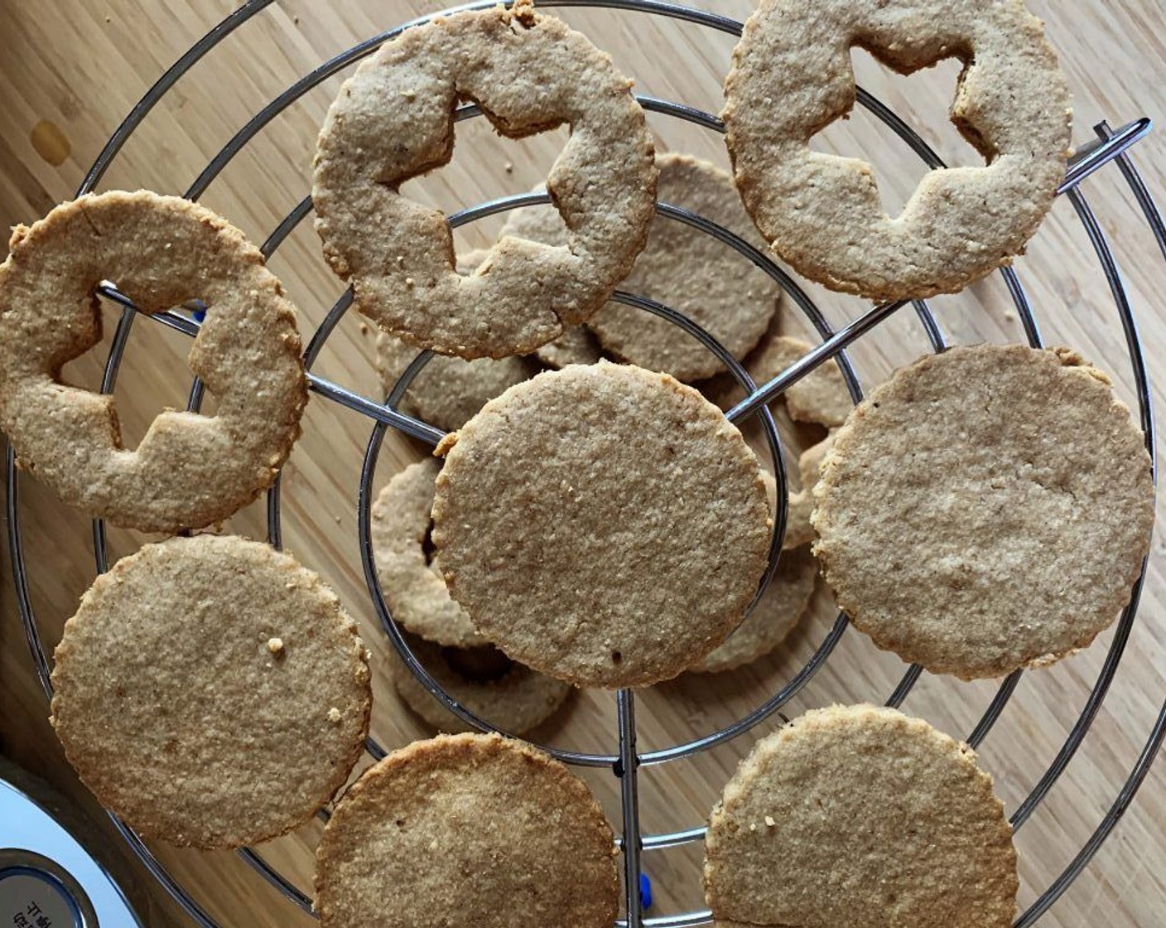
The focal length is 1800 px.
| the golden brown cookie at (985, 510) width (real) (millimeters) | 67 |
